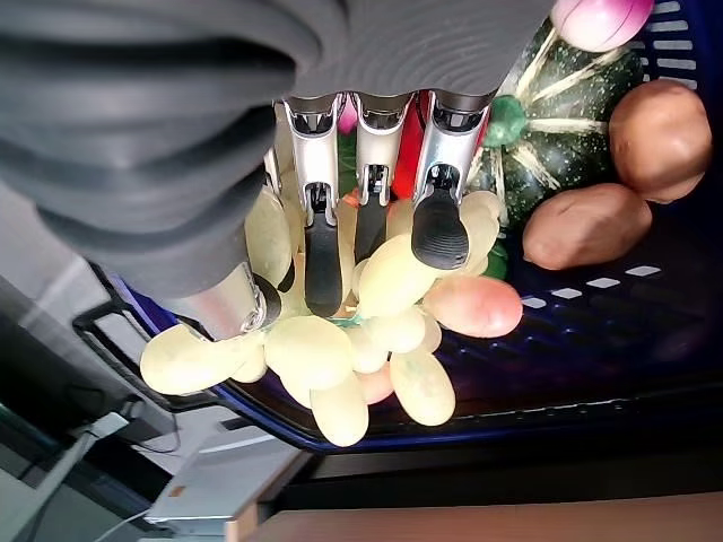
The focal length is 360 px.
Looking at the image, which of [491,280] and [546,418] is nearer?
[491,280]

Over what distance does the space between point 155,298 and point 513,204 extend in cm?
35.4

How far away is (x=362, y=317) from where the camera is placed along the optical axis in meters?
0.130

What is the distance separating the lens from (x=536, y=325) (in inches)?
13.06

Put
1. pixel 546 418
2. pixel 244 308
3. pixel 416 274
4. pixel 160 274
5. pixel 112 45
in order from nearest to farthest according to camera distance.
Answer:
pixel 112 45
pixel 160 274
pixel 244 308
pixel 416 274
pixel 546 418

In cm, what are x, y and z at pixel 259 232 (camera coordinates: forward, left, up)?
(12.1, 2.8, 1.8)

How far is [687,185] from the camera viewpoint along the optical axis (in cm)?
27.5

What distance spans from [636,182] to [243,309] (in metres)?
0.351

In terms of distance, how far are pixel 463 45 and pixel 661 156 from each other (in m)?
0.305

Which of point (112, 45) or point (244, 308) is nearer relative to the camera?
point (112, 45)

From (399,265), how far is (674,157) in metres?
0.289

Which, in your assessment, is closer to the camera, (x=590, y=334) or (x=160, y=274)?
(x=160, y=274)

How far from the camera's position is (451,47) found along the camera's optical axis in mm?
72

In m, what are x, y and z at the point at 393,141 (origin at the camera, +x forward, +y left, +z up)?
(0.138, -0.020, 0.055)

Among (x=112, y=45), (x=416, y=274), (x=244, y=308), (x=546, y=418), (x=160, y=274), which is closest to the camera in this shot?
(x=112, y=45)

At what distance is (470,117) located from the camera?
4.10 inches

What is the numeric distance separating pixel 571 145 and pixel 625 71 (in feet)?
0.199

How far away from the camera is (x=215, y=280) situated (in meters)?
0.069

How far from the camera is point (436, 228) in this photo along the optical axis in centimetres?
10.9

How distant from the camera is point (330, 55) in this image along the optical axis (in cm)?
6.4

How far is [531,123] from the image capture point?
314 mm

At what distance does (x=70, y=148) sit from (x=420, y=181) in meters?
0.101

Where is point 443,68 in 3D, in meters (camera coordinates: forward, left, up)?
(0.078, -0.022, 0.047)
